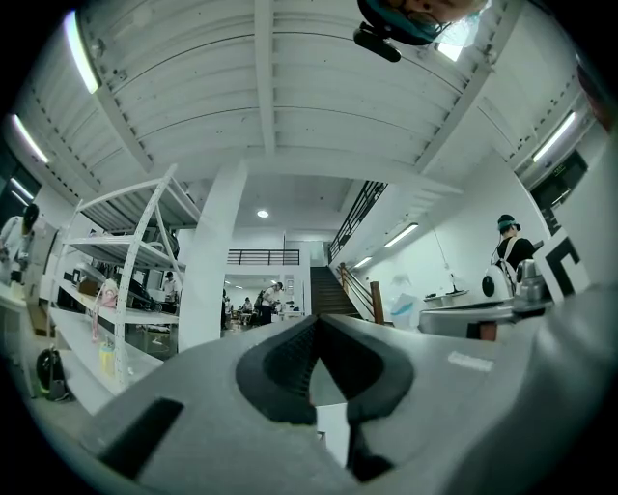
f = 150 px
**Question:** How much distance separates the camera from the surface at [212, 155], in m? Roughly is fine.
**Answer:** 1.4 metres.

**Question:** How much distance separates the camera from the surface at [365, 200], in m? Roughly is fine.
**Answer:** 3.7 metres.

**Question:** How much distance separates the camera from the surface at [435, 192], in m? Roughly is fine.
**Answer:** 2.2 metres.

